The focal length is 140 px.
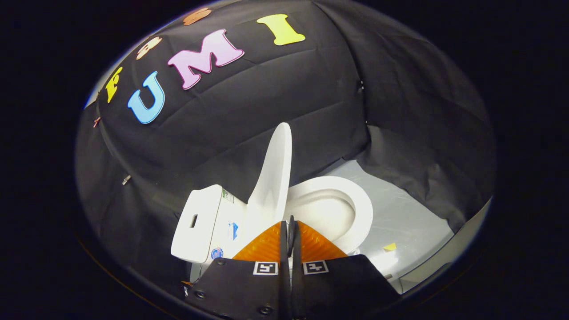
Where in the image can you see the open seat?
(362, 209)

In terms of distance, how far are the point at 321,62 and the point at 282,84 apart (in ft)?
0.927

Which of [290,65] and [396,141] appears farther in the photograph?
[396,141]

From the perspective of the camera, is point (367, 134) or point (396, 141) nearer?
point (396, 141)

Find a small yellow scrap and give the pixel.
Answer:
[390,247]

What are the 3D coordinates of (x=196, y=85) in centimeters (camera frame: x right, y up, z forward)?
(-49.1, 46.7, 53.2)

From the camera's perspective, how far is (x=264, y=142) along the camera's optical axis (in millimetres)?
862

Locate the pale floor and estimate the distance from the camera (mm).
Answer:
(399, 209), 730 mm

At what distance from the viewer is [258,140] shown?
0.845 meters

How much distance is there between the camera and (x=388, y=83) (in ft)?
1.661

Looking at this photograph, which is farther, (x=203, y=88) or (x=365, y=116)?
(x=365, y=116)

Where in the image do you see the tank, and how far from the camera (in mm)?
(202, 222), 381 mm

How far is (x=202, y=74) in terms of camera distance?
0.502 metres

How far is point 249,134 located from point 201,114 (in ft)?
1.076

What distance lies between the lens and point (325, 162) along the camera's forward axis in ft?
3.569

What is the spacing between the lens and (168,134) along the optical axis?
0.646 meters

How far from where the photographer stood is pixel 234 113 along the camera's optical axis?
0.703m

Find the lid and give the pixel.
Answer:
[274,178]

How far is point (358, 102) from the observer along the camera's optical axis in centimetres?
81.4

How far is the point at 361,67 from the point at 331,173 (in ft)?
3.324

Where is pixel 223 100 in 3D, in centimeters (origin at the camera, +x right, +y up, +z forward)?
(-34.7, 37.6, 63.8)

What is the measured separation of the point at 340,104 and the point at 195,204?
1007 millimetres

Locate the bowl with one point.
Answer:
(326, 209)
